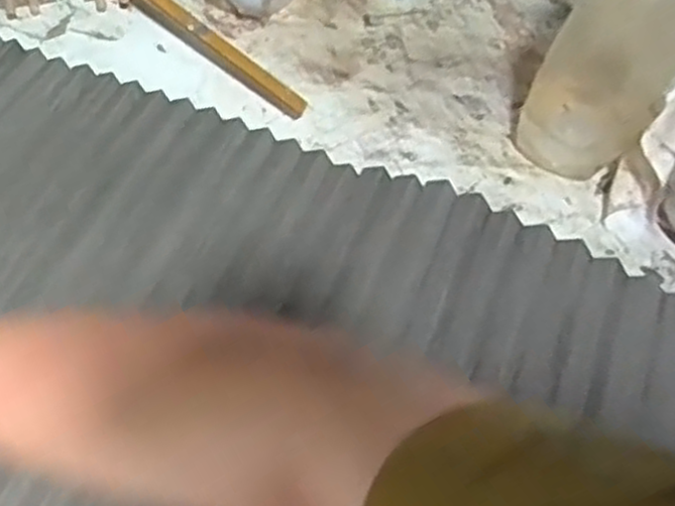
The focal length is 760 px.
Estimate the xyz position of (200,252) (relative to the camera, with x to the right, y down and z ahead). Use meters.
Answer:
(-0.081, 0.000, 0.436)

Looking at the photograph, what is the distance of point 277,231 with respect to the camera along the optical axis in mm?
452

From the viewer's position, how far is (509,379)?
1.410ft

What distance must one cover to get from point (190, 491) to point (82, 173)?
23.7cm

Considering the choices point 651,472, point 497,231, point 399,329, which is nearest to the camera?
point 651,472

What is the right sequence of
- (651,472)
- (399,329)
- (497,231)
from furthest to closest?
(497,231), (399,329), (651,472)

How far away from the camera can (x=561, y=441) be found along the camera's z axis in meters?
0.238

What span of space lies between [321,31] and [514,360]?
13.40 inches

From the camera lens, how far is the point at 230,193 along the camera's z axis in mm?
461

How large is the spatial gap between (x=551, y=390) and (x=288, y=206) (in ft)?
0.567

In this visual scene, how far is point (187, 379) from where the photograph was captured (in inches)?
11.09

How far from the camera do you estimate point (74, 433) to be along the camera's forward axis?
11.30 inches

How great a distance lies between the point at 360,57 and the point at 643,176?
22.4 cm

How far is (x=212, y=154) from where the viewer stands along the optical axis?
476 mm

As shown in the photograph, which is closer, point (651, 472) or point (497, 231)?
point (651, 472)

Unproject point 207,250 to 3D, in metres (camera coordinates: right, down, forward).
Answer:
(-0.077, -0.001, 0.438)

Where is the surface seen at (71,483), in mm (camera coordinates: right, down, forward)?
(-104, 90, 287)

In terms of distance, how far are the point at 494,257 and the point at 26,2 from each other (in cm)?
42.7

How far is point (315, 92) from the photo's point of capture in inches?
24.07

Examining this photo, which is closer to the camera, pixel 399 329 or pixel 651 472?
pixel 651 472

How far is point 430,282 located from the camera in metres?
0.454

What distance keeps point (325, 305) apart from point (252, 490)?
0.544 feet
